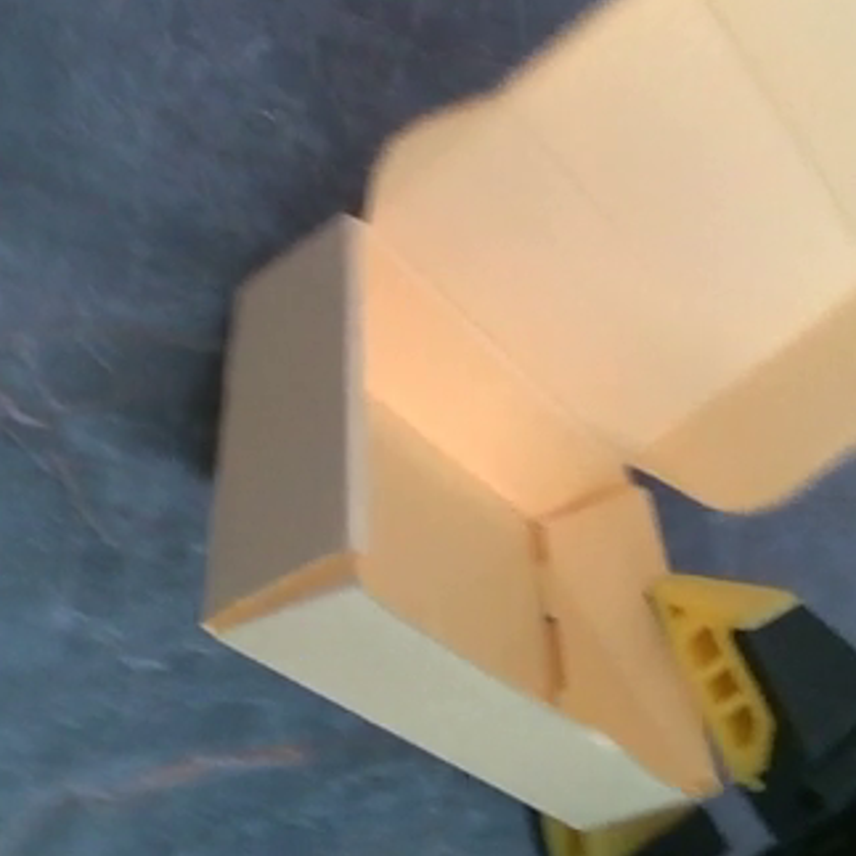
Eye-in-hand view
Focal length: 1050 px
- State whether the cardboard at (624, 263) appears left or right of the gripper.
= right
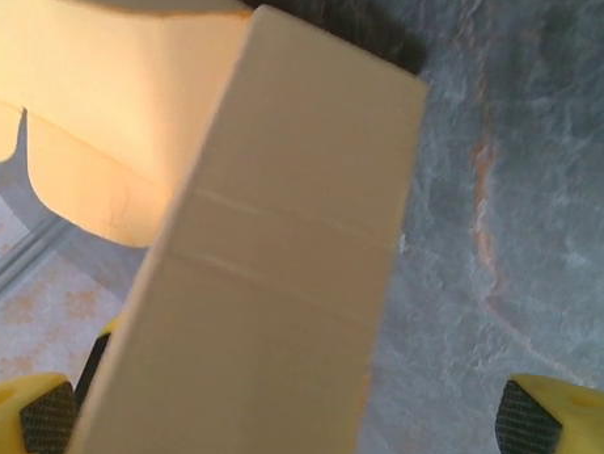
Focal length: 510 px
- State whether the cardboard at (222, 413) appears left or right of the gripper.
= left
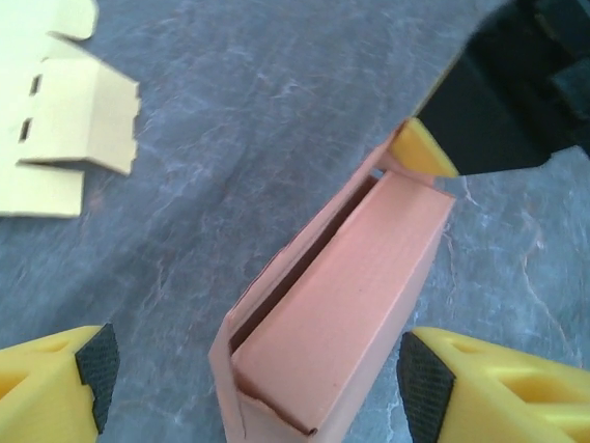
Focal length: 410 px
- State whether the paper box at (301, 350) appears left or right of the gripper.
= right
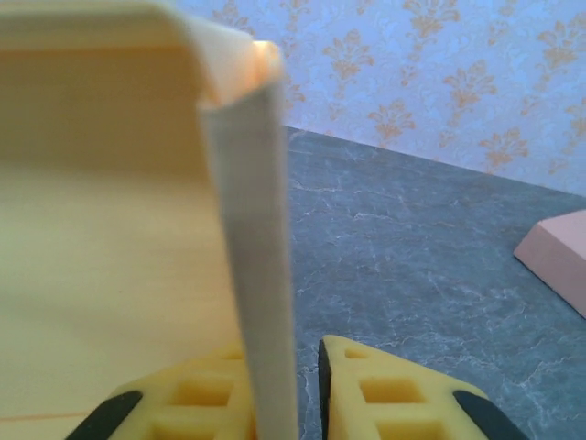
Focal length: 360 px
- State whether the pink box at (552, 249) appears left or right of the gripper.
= right
